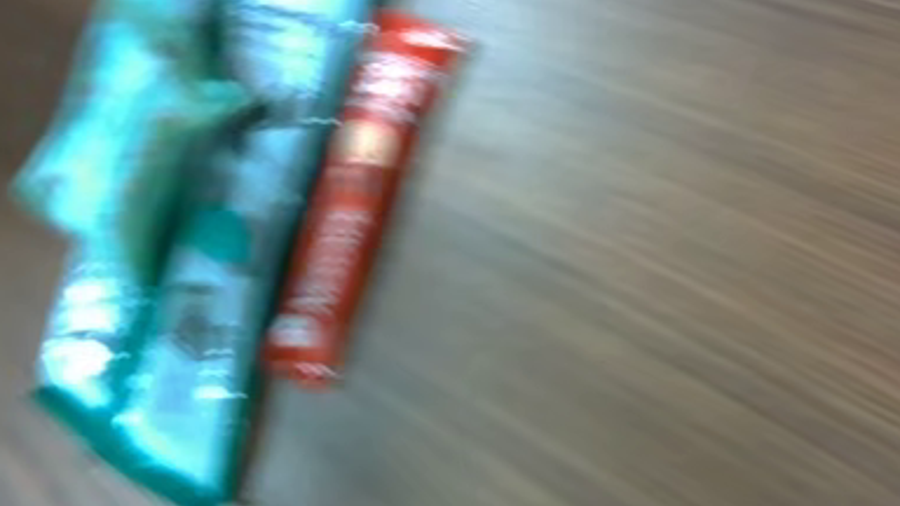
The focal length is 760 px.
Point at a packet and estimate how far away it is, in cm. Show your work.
Position in the image: (413, 52)
Endpoints: (286, 375), (427, 22)
Apparent span = √((427 - 286)² + (375 - 22)²) = 380 px
True span ≈ 15.4 cm
Distance from the camera = focal length · true span / apparent span = 760 · 15.4 / 380 = 30.8 cm
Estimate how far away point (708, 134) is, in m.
0.25
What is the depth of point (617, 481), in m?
0.27
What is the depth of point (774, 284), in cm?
24.1
